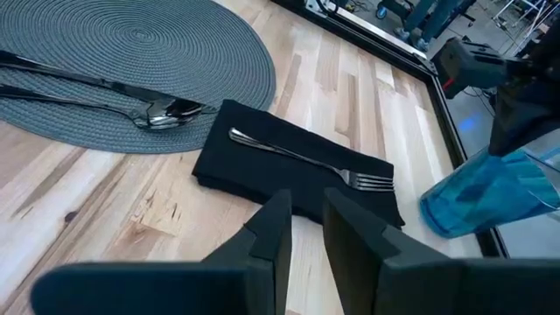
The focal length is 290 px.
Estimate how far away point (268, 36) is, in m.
0.499
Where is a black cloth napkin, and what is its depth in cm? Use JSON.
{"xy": [246, 171], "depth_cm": 29.2}
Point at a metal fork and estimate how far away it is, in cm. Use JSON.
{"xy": [362, 182], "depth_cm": 34.9}
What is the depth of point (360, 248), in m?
0.068
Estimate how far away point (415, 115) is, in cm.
53.9
